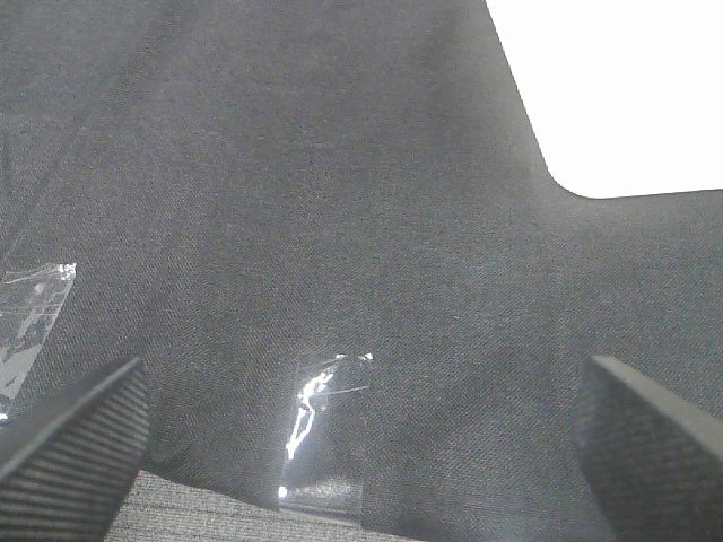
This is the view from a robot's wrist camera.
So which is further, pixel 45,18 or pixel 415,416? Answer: Pixel 45,18
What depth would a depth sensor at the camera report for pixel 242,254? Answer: Around 391 mm
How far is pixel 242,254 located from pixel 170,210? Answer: Around 67 mm
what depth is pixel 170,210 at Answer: Around 411 mm
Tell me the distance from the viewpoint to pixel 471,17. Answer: Around 540 mm
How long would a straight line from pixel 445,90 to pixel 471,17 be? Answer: Around 107 mm
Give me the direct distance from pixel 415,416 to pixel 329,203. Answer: Around 166 mm
